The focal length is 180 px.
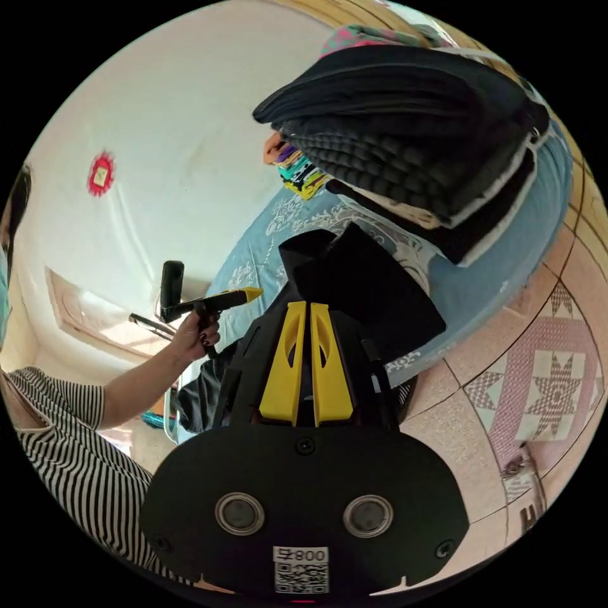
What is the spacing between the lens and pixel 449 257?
0.626 ft

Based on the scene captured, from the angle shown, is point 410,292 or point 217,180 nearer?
point 410,292

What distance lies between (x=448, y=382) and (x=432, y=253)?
2.460ft

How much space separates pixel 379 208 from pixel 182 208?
1.195 meters

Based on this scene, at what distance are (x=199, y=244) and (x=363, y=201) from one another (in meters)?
1.241

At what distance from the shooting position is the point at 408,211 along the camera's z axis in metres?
0.227

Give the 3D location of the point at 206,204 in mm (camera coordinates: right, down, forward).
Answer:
(-623, -696, 953)

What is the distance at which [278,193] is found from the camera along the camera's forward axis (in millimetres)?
1048

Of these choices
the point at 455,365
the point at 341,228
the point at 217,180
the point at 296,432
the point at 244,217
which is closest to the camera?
the point at 296,432

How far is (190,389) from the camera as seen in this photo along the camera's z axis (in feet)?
2.652

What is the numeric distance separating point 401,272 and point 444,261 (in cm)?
8.6

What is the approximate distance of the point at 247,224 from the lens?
1180mm

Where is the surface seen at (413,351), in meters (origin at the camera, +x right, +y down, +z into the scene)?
(0.214, 0.079, 0.298)

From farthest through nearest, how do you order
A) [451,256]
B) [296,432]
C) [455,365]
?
1. [455,365]
2. [451,256]
3. [296,432]

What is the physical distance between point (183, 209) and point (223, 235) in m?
0.351

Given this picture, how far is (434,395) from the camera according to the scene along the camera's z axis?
2.196ft

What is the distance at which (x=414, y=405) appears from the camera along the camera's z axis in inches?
28.36

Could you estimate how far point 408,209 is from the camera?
0.221m

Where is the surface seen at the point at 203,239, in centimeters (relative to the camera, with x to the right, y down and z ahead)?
(-72.3, -52.5, 113.9)

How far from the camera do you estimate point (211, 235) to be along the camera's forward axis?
1149mm

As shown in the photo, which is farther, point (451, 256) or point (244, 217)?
point (244, 217)

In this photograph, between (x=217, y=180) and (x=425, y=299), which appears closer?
(x=425, y=299)
